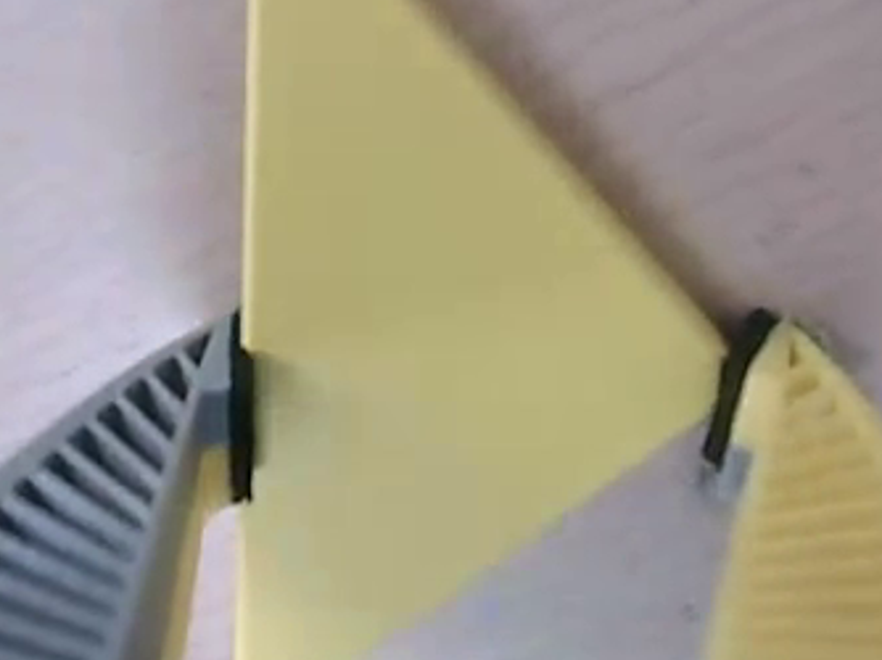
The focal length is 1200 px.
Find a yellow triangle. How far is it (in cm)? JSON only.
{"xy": [468, 341], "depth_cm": 12.6}
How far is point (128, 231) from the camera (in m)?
0.138
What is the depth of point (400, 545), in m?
0.135
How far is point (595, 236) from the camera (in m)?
0.122
